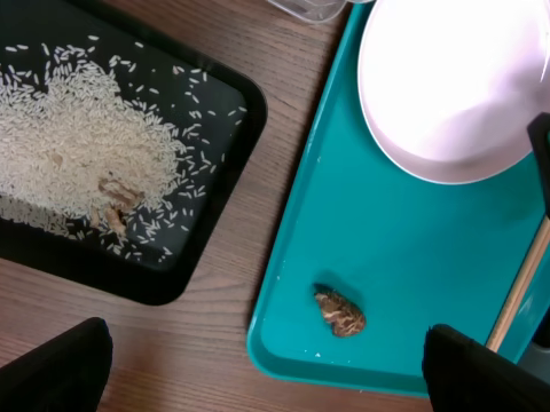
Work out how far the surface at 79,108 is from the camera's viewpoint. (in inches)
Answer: I'd say 10.4 in.
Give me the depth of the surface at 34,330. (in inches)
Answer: About 12.5 in from the camera.
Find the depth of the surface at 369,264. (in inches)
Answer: It's about 13.9 in away.
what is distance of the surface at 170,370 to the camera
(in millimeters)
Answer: 354 mm from the camera.
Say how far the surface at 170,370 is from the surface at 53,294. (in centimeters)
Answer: Roughly 12.8 cm in a straight line.
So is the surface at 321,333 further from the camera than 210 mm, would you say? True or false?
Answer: true
